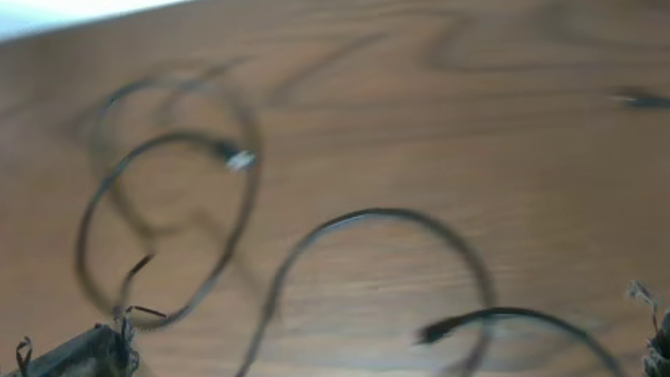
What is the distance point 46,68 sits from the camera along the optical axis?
1.705 feet

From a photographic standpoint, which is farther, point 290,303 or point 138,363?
point 138,363

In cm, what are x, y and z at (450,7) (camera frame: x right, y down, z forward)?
(9.5, -14.8, 41.9)

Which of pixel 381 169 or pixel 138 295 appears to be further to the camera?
pixel 138 295

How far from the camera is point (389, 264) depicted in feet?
1.340

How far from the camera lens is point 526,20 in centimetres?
40.1

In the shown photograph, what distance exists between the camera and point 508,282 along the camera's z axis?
38.2cm

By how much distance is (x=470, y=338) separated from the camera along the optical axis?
385 millimetres

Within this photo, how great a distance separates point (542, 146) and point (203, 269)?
293mm

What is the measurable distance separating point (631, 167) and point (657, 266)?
7.3cm

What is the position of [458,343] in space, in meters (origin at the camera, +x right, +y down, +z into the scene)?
(0.093, 0.116, 0.387)

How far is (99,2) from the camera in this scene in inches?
19.06

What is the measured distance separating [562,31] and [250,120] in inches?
10.39

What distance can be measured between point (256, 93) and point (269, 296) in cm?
17.2

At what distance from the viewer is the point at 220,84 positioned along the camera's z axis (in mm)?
467

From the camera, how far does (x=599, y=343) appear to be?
1.183 ft

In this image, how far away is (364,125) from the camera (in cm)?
42.7

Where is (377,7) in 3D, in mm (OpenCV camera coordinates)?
(36, -152, 436)

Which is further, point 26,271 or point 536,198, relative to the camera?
point 26,271

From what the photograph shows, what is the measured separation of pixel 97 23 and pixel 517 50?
15.18 inches

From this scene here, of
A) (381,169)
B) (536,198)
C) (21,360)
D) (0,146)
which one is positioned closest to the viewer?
(536,198)

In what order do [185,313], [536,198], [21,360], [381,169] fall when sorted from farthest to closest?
[21,360] > [185,313] > [381,169] > [536,198]

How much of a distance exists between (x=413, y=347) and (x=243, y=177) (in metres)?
0.196
